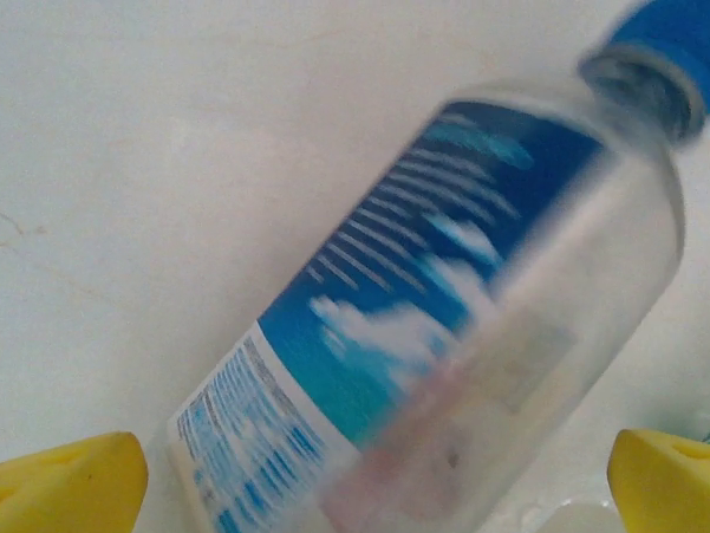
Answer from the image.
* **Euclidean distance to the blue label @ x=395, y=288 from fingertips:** 39 millimeters
